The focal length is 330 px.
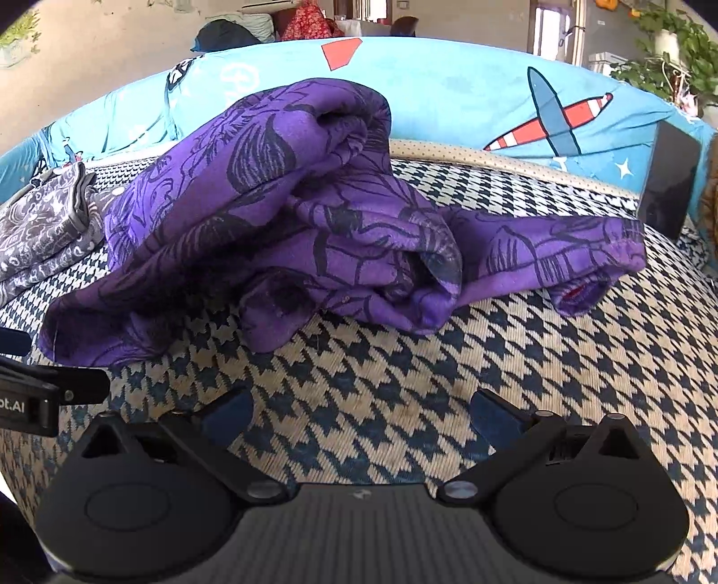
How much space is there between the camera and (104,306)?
0.411 ft

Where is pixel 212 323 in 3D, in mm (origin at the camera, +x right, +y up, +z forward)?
(-100, -8, 208)

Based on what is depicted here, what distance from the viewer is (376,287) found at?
6.69 inches

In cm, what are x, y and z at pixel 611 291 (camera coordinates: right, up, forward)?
(19.3, 1.6, 20.6)

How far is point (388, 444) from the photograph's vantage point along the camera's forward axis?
5.72 inches

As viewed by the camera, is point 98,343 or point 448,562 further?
point 98,343

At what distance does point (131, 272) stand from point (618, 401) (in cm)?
25.5

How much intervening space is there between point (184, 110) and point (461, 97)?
18.79 inches

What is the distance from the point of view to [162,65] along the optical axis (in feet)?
4.64

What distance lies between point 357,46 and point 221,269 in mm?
414

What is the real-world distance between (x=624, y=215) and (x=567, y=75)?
0.20 meters

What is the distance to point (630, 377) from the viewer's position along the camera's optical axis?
0.500 ft

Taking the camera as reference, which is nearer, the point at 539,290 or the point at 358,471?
the point at 358,471

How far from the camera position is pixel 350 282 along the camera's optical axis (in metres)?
0.16

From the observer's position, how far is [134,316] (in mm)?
173

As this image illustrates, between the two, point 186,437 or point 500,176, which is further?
point 500,176

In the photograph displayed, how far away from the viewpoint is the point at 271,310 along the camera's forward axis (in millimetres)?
178
